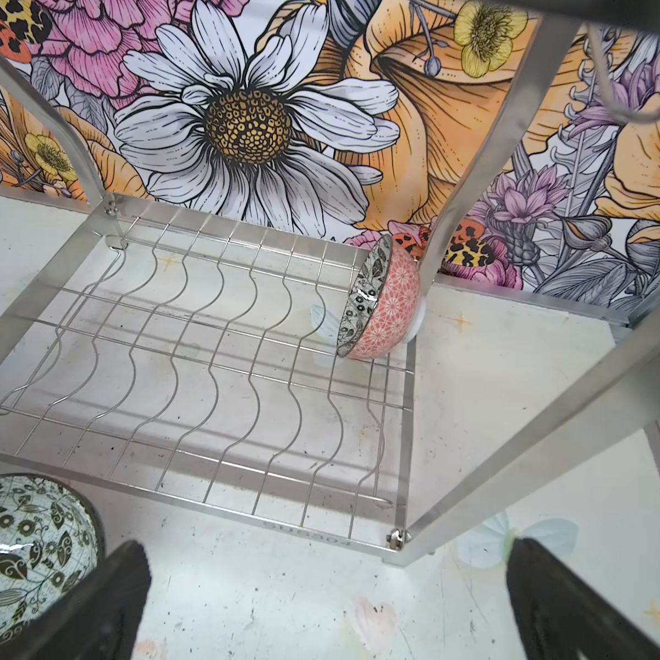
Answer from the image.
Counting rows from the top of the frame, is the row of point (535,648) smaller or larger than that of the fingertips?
larger

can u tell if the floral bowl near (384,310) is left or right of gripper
right

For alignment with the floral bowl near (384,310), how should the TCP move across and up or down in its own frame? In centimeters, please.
4.9 cm to the right, 2.2 cm down

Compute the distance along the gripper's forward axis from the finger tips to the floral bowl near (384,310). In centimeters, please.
22.1 cm

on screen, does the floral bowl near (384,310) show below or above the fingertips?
above

